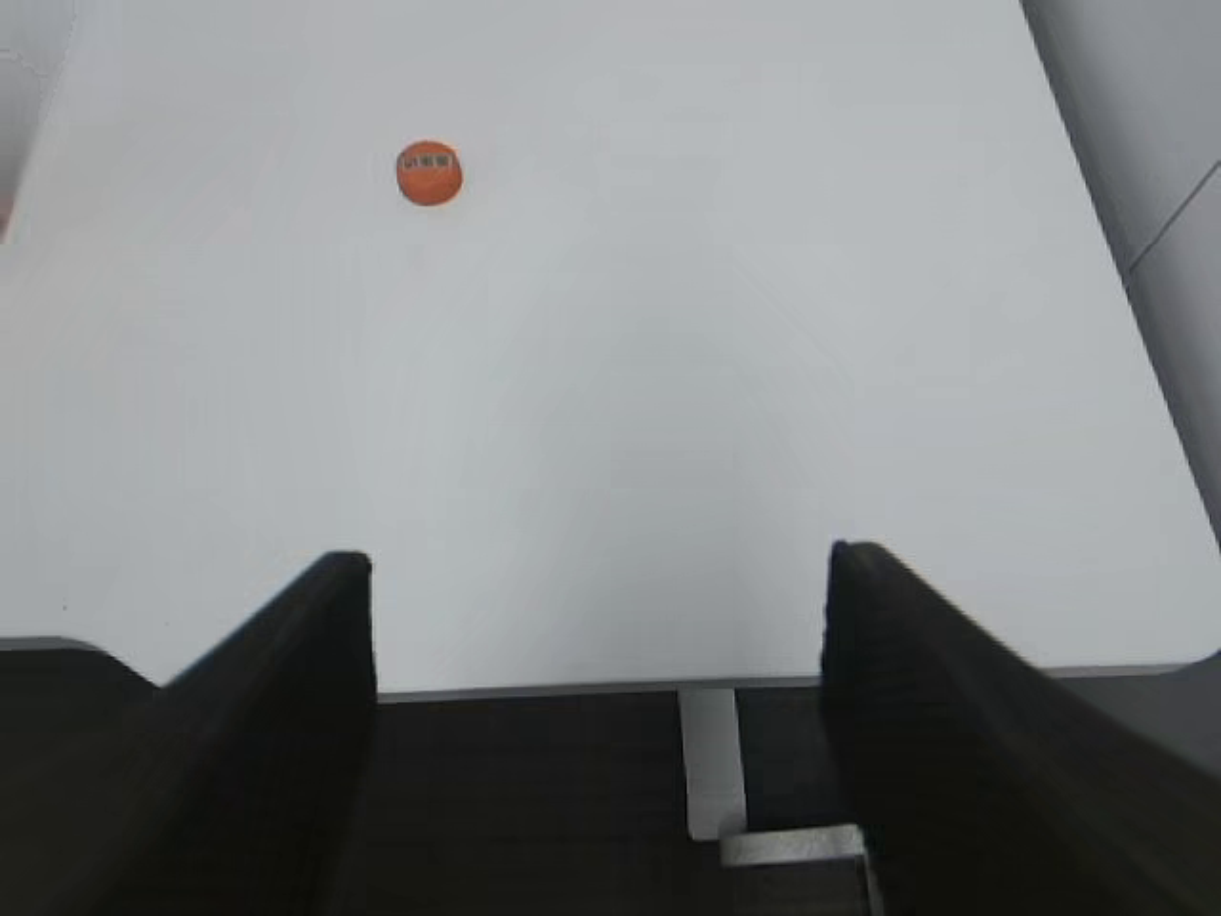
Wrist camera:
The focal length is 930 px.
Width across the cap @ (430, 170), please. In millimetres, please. I'd put it at 31 millimetres.
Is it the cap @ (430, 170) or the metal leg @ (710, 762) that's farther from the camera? The metal leg, by depth.
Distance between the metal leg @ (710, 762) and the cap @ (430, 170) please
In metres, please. Close to 0.738 metres.
